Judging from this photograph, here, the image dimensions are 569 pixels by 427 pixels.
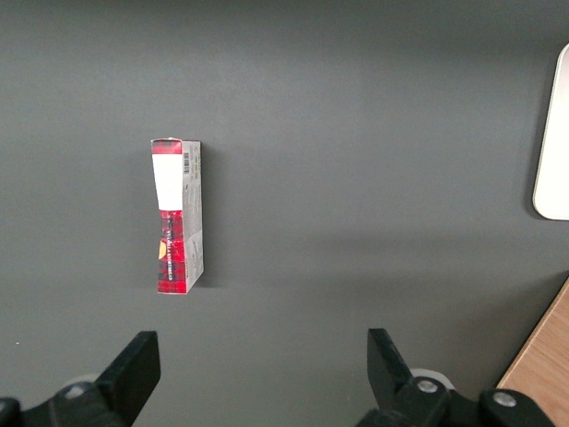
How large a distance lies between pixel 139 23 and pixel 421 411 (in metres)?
0.564

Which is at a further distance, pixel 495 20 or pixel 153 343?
pixel 495 20

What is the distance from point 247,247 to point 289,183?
0.390 ft

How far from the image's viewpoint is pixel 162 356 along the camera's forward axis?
0.628 m

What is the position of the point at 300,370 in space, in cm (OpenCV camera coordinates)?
(2.6, 26.5, 59.8)

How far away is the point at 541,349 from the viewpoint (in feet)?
1.713

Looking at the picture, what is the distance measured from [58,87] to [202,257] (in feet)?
1.044

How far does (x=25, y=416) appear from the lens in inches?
3.73

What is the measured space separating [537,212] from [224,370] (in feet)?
1.828

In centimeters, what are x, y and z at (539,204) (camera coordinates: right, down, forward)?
(38.4, -1.4, 53.2)

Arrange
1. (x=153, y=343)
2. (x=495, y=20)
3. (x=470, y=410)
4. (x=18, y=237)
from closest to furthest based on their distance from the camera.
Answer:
(x=470, y=410), (x=153, y=343), (x=495, y=20), (x=18, y=237)

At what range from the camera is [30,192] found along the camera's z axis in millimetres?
539

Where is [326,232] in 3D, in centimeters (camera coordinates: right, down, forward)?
(6.5, 3.0, 55.0)

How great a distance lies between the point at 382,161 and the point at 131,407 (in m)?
0.475

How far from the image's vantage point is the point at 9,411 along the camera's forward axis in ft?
0.296

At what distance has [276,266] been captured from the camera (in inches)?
22.09

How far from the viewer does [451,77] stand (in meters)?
0.502

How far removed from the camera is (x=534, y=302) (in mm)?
566

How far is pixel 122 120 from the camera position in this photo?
51.7 cm

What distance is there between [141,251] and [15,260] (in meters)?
0.202

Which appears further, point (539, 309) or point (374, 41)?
point (539, 309)

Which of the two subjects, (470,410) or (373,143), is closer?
(470,410)

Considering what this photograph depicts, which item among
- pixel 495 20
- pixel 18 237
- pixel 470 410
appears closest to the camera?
pixel 470 410
